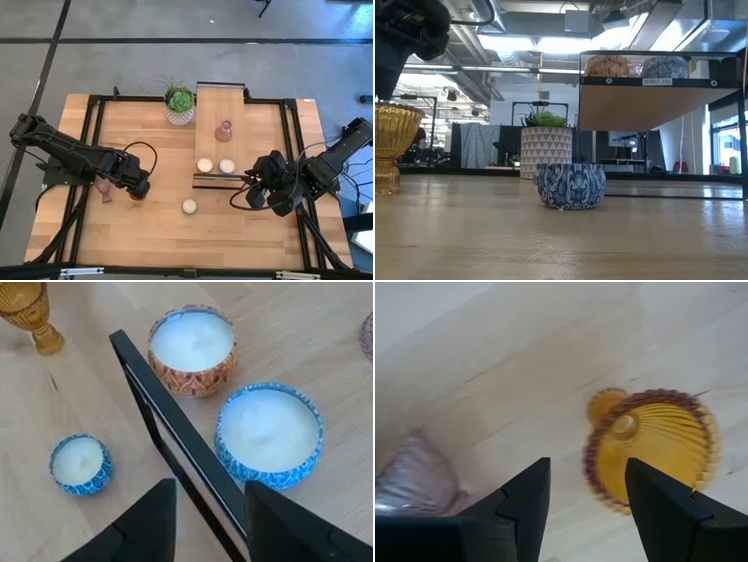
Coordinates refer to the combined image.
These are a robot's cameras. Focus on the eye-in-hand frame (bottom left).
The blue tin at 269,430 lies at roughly 21 cm from the camera.
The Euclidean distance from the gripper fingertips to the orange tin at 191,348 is 16 cm.
